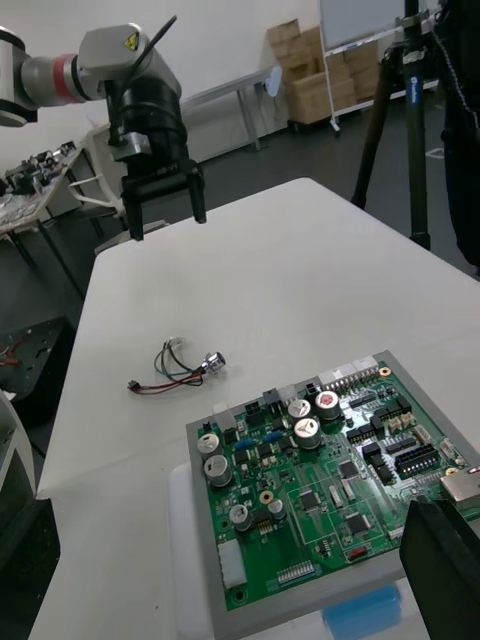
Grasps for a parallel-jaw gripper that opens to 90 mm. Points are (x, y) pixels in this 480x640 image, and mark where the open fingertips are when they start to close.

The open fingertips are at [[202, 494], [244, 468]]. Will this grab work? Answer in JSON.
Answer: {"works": true}

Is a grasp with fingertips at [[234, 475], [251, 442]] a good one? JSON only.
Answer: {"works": false, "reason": "finger_hits_object"}

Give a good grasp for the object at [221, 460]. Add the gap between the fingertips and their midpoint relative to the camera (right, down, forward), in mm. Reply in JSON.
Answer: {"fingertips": [[197, 490], [243, 460]], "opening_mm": 40, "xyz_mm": [-10, 116, 295]}

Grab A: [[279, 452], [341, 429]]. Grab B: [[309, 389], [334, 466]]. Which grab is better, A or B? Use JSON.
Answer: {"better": "A", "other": "blocked"}

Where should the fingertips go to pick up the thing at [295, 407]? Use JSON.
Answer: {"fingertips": [[289, 394], [311, 472]]}

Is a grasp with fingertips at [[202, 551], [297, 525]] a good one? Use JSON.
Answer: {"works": false, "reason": "slips"}

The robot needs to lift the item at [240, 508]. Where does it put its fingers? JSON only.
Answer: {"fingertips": [[206, 542], [312, 491]]}

